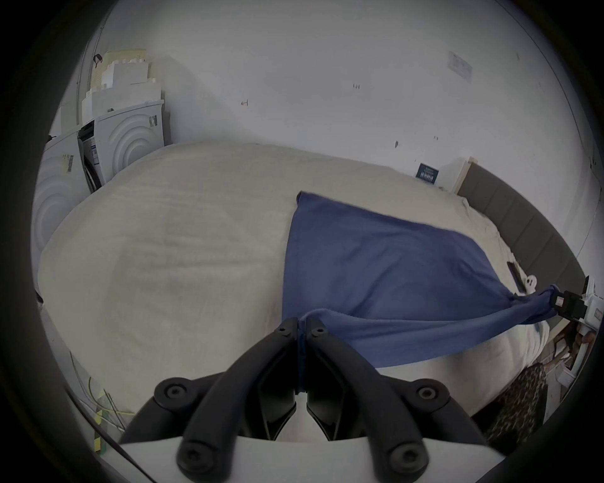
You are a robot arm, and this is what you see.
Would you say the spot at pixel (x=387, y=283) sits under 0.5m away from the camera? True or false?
true

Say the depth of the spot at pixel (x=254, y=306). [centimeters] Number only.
23.1

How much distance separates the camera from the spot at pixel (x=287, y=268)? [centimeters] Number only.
28.7

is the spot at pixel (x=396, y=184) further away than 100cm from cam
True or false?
false

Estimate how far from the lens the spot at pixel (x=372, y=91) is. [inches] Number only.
28.9

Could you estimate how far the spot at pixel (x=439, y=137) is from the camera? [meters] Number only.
0.820

